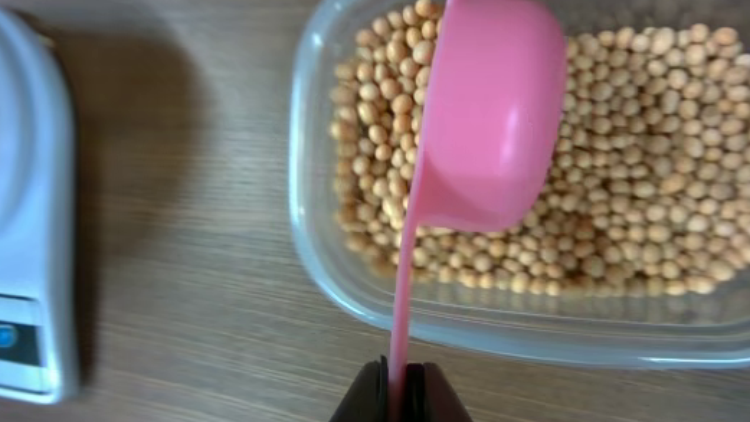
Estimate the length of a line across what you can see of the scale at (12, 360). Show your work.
Physical size ≈ 20.5 cm
Edges: (12, 15), (12, 396)
Size in the image = 396 - 15 = 381 px
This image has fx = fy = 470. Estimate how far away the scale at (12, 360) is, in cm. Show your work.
Distance from the camera = focal length * physical size / size in the image = 470 * 20.5 / 381 = 25.3 cm
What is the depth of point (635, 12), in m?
0.148
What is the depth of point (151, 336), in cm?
24.9
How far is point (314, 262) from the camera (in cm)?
14.6
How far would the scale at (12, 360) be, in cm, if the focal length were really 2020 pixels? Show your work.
Distance from the camera = focal length * physical size / size in the image = 2020 * 20.5 / 381 = 108.7 cm
